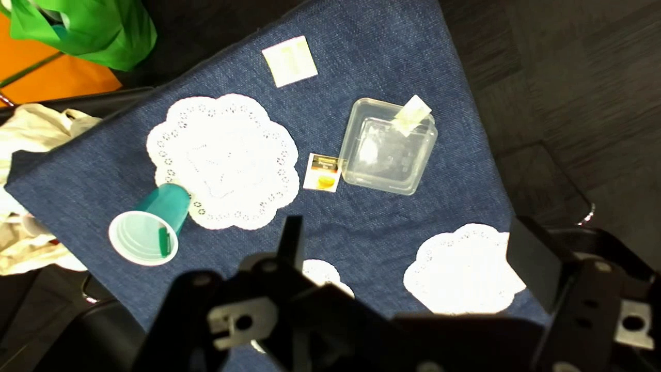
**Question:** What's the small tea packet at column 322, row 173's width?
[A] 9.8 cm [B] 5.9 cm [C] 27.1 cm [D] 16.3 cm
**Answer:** [B] 5.9 cm

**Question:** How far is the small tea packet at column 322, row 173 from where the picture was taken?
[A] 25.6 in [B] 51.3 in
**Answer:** [A] 25.6 in

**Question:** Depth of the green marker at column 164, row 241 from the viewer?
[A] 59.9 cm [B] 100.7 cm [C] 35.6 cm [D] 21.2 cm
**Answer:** [A] 59.9 cm

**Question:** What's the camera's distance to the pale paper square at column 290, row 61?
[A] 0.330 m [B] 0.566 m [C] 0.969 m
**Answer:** [B] 0.566 m

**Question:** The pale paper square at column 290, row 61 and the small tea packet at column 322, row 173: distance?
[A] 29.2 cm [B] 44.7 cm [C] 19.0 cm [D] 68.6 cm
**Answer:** [C] 19.0 cm

